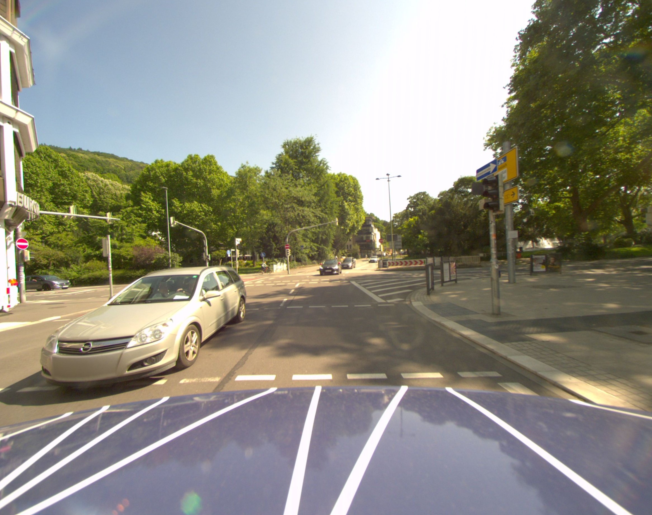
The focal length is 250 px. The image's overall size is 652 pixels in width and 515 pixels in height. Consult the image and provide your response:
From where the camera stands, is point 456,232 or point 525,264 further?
point 456,232

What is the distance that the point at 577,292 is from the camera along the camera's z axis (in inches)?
341

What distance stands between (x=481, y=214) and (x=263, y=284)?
14644mm

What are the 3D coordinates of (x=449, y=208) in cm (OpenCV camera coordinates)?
(1668, -655, 3511)

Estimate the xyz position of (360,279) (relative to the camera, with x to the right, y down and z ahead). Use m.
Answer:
(2.39, 1.55, 17.76)

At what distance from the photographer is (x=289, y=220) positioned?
47.3 m

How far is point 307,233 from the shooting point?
47510 mm

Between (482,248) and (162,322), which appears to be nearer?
(162,322)

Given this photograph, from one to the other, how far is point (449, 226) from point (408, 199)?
43101mm

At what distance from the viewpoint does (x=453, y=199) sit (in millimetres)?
35211

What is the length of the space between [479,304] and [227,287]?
24.2 feet

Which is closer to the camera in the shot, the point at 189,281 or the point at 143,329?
the point at 143,329

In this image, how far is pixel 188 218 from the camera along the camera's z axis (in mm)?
64810

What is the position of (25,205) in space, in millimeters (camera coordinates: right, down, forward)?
(-12235, -2105, 9985)

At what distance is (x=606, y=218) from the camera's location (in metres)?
41.6

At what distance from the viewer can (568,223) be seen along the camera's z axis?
42.1 meters

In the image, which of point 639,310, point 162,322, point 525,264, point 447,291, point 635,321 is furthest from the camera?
point 525,264

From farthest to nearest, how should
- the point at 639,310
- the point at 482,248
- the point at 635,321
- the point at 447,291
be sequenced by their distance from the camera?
the point at 482,248, the point at 447,291, the point at 639,310, the point at 635,321

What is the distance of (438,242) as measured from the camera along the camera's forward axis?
3409cm

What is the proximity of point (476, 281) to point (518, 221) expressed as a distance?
23821mm

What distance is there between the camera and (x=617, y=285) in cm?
970

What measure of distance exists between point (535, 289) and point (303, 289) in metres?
9.76

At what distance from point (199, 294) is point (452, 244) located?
34532 millimetres
